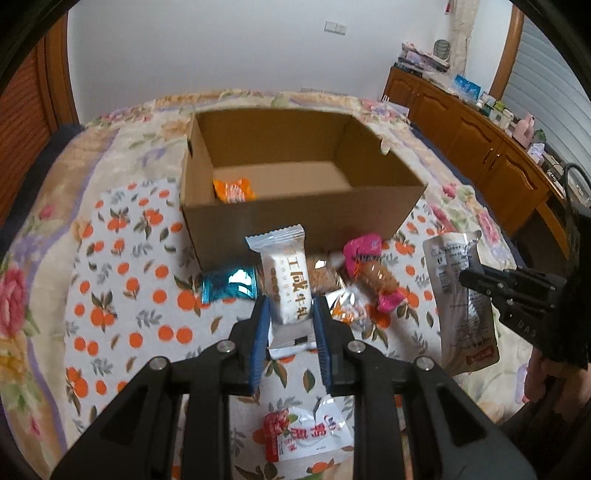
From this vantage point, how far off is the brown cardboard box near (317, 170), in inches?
17.9 inches

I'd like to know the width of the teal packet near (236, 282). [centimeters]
3.5 centimeters

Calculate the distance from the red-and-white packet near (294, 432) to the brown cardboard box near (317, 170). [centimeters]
44.9 centimeters

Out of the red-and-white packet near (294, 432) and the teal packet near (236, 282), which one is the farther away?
the teal packet

